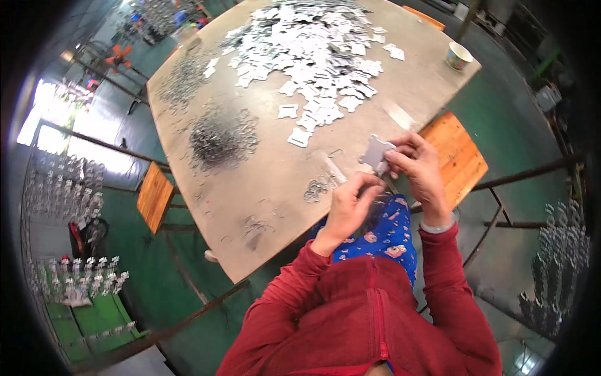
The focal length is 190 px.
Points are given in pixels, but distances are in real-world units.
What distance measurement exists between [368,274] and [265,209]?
11.52 inches

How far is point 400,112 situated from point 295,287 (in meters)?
0.489

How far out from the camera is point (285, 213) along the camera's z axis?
46.7 centimetres

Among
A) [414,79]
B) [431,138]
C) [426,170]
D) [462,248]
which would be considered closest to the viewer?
[426,170]

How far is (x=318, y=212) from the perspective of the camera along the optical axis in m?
0.451

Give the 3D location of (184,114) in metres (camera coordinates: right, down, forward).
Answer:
(-0.455, -0.290, 0.580)

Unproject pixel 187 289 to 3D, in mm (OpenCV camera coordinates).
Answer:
(-959, 806, 1211)

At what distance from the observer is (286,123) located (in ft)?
1.625

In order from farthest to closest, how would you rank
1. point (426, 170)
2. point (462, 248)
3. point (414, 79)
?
point (462, 248)
point (414, 79)
point (426, 170)

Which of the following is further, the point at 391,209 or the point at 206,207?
the point at 391,209

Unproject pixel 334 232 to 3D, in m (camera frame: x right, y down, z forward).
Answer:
(0.047, 0.064, 0.297)

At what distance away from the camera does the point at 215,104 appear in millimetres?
554

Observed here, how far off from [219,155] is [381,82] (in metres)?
0.511

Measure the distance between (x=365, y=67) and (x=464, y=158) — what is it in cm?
49.2

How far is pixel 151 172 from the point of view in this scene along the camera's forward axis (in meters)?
0.781

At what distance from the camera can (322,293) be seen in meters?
0.367

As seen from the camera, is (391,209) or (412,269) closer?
(412,269)

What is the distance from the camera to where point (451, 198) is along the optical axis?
1.723ft

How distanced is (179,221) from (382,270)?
162.8cm

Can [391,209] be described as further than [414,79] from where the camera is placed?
Yes

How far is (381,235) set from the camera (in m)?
0.567

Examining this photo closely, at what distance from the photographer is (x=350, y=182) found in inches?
11.28

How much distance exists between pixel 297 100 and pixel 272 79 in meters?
0.125
